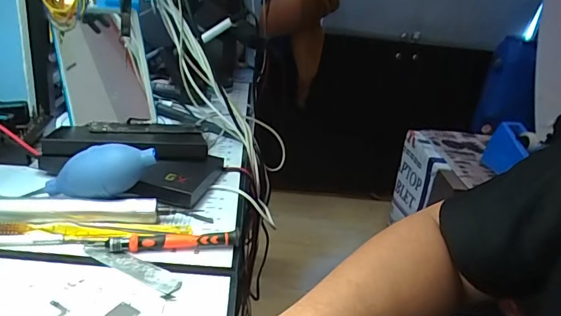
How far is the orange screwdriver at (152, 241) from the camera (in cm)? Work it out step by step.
Opposite edges: (85, 246), (234, 239)
Physical size parallel to the image plane ≈ 13.5 cm
Apparent size = √((234 - 85)² + (246 - 239)²) = 149 px
Focal length ≈ 440 px
Depth = focal length · physical size / apparent size = 440 · 13.5 / 149 = 39.9 cm
